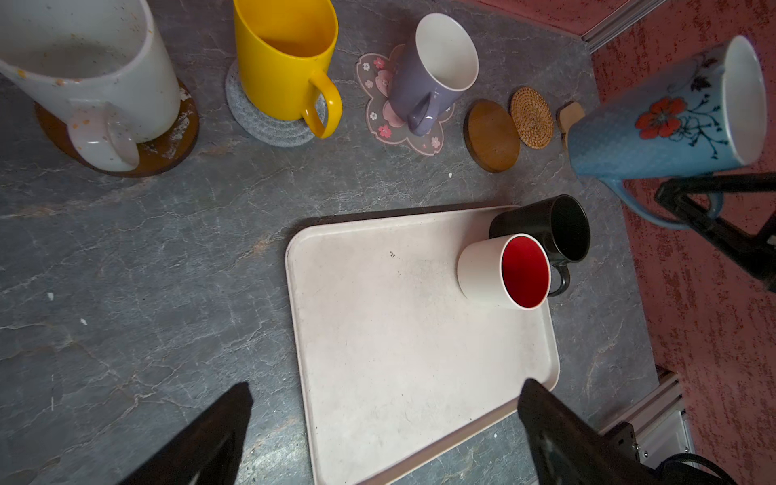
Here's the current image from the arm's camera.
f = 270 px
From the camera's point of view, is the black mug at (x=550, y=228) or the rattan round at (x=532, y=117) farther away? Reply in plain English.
The rattan round, it's more distant.

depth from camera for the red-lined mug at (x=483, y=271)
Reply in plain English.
It's roughly 33.1 cm from the lens.

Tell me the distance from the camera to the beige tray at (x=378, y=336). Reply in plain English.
Maybe 32.2 cm.

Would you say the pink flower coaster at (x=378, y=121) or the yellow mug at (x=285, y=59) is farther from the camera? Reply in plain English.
My answer is the pink flower coaster.

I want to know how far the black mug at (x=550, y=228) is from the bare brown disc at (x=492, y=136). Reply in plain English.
About 17.8 cm, straight-line.

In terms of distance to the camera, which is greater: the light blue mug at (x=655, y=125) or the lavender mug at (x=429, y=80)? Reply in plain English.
Looks like the lavender mug.

